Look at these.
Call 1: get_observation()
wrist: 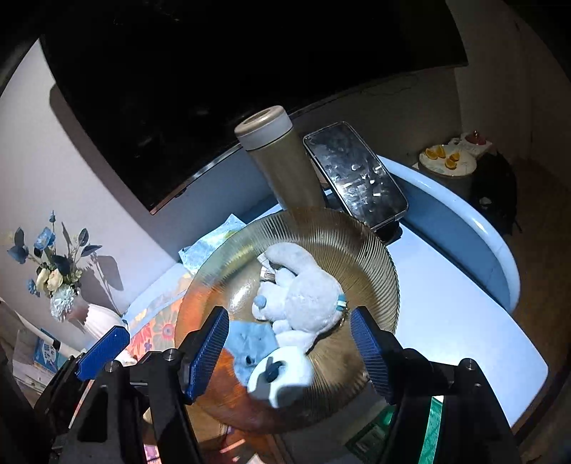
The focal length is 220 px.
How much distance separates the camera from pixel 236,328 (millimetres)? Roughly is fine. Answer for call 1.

I'd estimate 286 mm.

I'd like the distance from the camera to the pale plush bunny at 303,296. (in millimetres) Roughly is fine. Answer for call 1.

Approximately 227 mm.

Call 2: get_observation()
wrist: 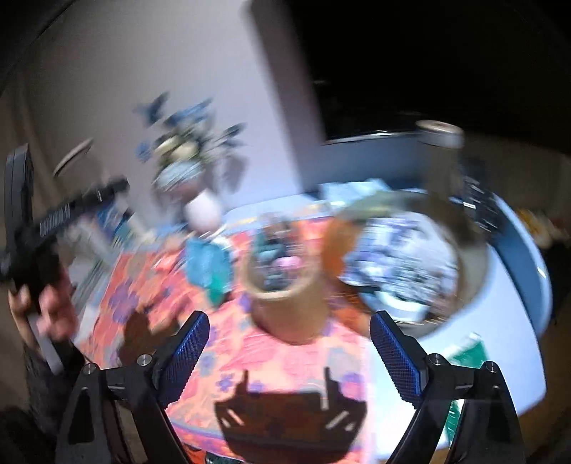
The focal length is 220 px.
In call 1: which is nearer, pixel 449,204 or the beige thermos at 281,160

The nearer one is pixel 449,204.

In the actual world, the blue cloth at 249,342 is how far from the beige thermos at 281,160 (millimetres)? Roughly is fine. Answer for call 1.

Around 225 mm.

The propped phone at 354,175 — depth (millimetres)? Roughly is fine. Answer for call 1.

The depth is 263 mm.

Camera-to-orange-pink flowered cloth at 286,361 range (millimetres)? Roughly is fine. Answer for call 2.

The depth is 278 mm.

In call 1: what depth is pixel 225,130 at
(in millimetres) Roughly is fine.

290 mm from the camera.

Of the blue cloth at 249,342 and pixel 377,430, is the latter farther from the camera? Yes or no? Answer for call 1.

no

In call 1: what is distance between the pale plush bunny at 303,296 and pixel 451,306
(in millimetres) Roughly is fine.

Somewhere around 174 mm.

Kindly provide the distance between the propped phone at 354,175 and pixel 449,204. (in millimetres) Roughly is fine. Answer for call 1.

126 mm

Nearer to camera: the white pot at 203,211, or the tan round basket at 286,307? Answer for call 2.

The tan round basket sits closer.

